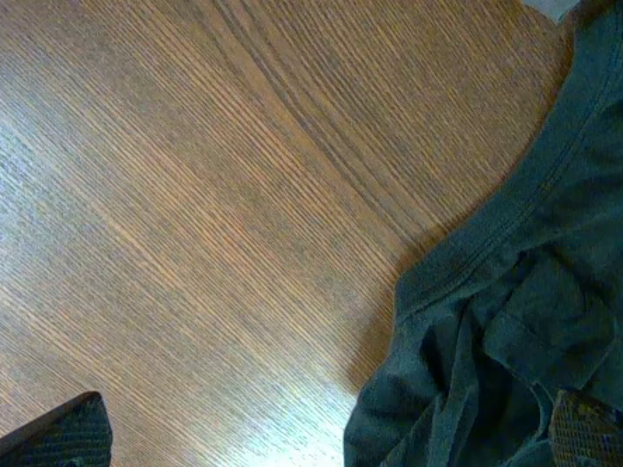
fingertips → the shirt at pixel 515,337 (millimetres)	181
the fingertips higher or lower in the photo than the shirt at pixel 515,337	lower
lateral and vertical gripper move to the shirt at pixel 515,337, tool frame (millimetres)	99 to the right, 77 down
